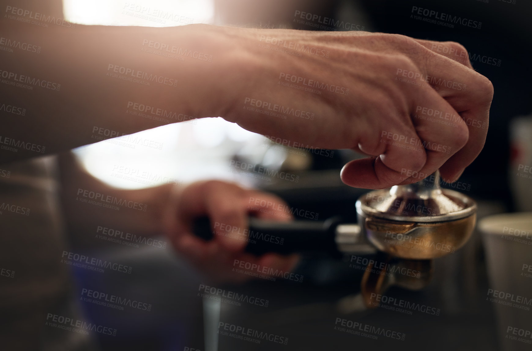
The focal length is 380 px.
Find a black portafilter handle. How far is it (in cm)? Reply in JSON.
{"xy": [277, 235], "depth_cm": 27.0}
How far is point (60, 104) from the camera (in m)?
0.23
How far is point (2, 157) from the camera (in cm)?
27.0
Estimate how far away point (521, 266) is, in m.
0.24
